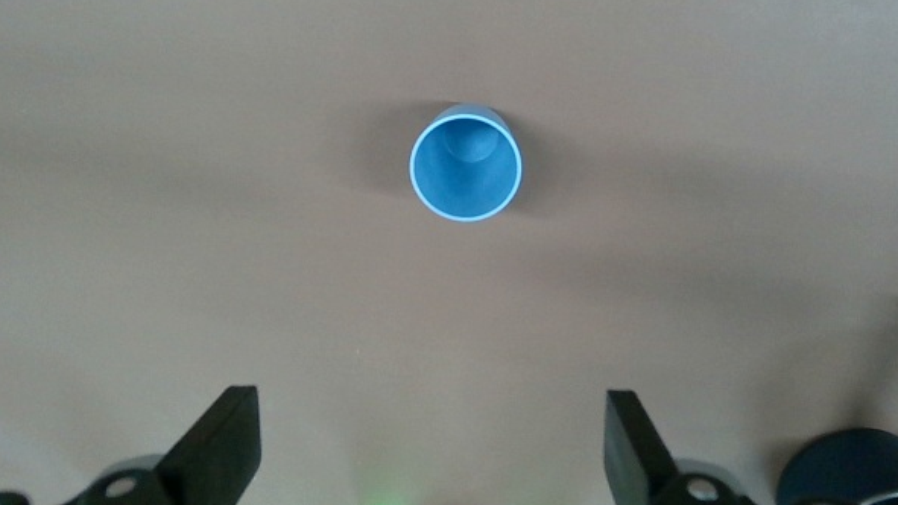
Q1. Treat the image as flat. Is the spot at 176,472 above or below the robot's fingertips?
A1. below

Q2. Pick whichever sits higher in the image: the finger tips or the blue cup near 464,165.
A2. the blue cup near 464,165

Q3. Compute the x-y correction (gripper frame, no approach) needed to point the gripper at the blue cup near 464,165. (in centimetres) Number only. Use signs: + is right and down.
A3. (0.4, -4.0)

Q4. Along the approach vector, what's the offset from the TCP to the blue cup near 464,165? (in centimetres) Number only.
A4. 35.3

